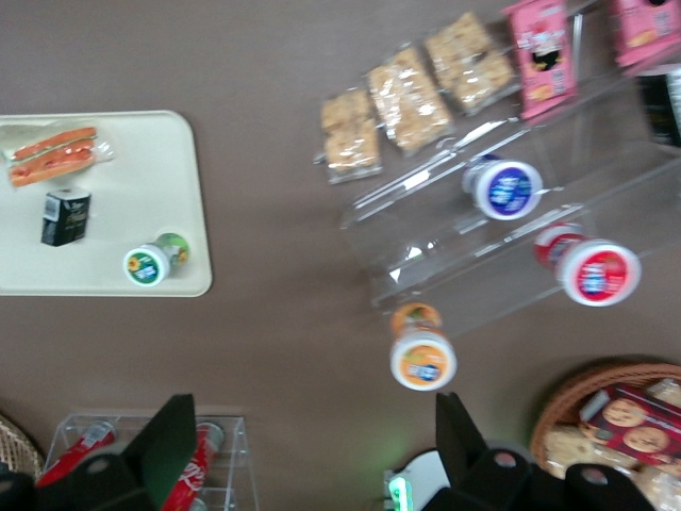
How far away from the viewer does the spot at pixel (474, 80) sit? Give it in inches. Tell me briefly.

The distance from the camera to the spot at pixel (474, 80) is 17.8 inches.

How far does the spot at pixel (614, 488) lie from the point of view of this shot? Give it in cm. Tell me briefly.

In this image, the depth of the spot at pixel (614, 488) is roughly 8.5 centimeters.

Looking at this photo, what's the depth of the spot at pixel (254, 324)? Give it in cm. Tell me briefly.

From where the picture was taken, the spot at pixel (254, 324) is about 63.5 centimeters away.

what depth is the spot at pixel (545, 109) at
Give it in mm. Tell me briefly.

The spot at pixel (545, 109) has a depth from the camera of 453 millimeters.

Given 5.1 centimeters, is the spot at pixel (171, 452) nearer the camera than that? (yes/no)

no

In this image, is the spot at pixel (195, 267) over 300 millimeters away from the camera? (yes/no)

yes

